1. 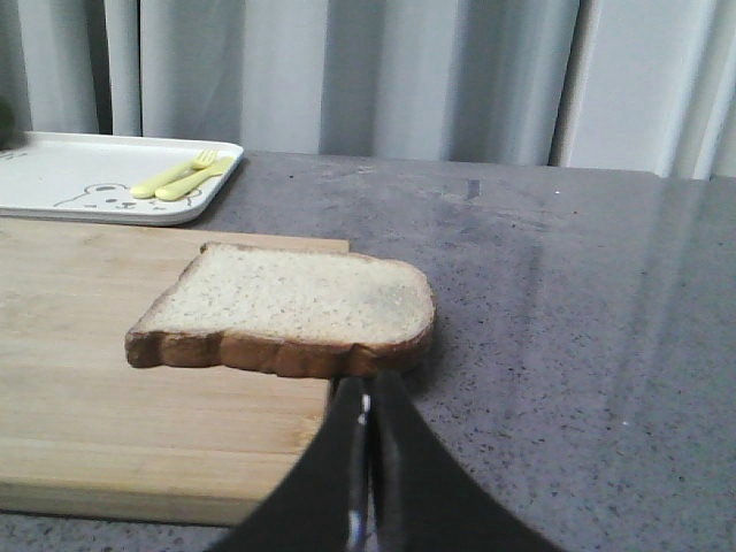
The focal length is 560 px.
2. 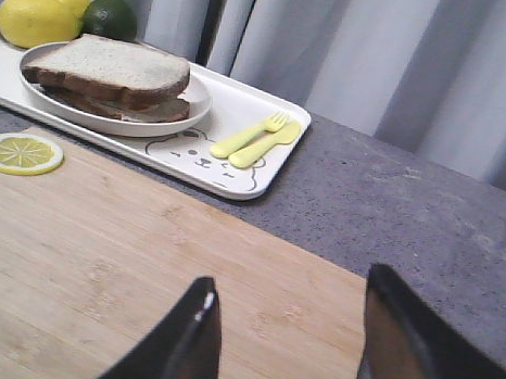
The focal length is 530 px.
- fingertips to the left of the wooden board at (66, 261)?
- No.
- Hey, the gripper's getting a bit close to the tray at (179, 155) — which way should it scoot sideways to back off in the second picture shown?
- Right.
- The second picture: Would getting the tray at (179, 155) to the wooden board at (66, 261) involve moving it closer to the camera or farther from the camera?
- Closer.
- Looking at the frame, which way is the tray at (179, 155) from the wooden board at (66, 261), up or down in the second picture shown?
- Up.
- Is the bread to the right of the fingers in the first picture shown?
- No.
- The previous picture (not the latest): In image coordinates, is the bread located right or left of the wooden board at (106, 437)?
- Right.
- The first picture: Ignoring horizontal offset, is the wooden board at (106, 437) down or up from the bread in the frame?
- Down.
